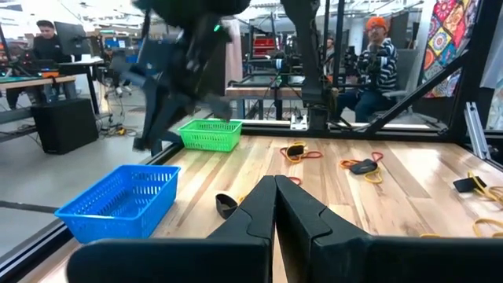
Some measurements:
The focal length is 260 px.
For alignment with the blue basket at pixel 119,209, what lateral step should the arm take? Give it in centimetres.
23.1 cm to the left
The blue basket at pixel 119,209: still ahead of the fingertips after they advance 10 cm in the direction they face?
yes
